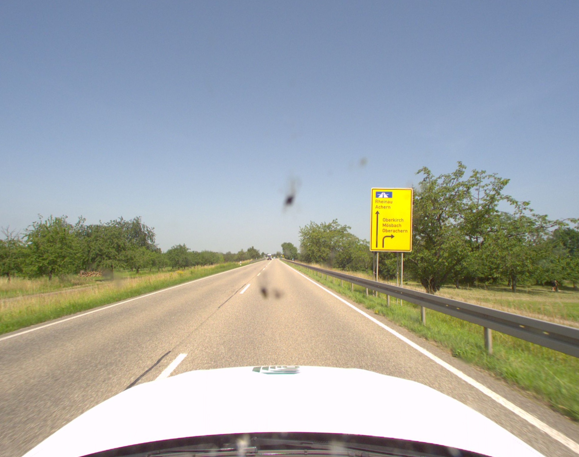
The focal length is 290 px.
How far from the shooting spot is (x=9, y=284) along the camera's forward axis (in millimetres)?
22937

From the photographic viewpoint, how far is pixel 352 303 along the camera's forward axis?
372 inches

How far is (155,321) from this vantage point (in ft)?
22.1

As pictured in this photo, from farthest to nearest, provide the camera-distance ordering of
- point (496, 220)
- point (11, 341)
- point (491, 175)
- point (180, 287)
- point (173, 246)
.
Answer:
point (173, 246) > point (180, 287) > point (491, 175) > point (496, 220) > point (11, 341)

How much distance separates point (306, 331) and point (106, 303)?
741 cm

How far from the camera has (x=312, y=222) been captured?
57141 mm

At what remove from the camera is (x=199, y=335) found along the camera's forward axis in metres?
5.45

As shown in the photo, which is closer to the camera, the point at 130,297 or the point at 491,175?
the point at 130,297

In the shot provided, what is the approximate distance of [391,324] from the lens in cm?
649

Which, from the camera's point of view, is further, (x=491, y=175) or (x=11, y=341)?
(x=491, y=175)

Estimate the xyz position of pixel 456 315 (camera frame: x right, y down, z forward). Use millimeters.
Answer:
(2934, 1536, 5189)

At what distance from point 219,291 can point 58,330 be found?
740cm

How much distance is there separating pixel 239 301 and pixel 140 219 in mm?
69446

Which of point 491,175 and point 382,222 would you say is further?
point 491,175

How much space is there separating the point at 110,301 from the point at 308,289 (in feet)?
27.6

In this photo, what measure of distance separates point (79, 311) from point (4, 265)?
36785 mm

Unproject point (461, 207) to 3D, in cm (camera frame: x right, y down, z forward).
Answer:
(877, -100, 1564)

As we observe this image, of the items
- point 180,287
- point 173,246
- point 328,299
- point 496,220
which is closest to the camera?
point 328,299

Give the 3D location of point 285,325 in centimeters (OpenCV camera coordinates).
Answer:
(-11, 219, 640)

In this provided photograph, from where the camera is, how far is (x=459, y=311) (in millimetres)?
5187

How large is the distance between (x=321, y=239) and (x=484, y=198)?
92.2 ft

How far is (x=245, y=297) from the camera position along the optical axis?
10.8m

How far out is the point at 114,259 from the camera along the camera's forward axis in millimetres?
36047
